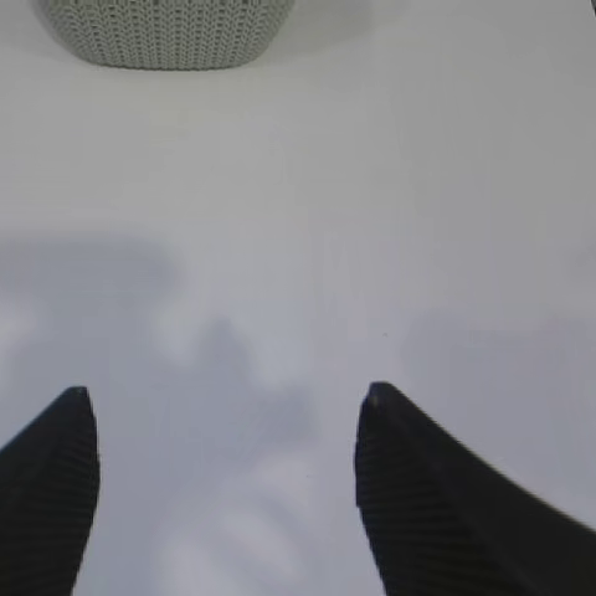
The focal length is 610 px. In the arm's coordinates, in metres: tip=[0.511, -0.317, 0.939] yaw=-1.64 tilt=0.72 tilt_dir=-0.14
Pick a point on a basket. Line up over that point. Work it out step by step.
Basket: at (160, 32)
Going straight down, the gripper lands at: (194, 434)
Offset right in the picture ≈ -0.020 m
Offset up in the picture ≈ 0.198 m
Picture right, in the arm's axes = (cos(yaw), sin(yaw)) = (cos(-1.64), sin(-1.64)) = (-0.069, -0.998)
Picture up, in the arm's axes = (-sin(yaw), cos(yaw)) = (0.998, -0.069)
Move = offset right · picture right + offset up · picture up = -0.020 · (-0.069, -0.998) + 0.198 · (0.998, -0.069) = (0.199, 0.006) m
New position = tip + move = (0.511, -0.317) + (0.199, 0.006) = (0.710, -0.311) m
Distance to move = √(0.199² + 0.006²) = 0.199 m
Lined up before moving (within 0.02 m)? 0.199 ≥ 0.02, so no
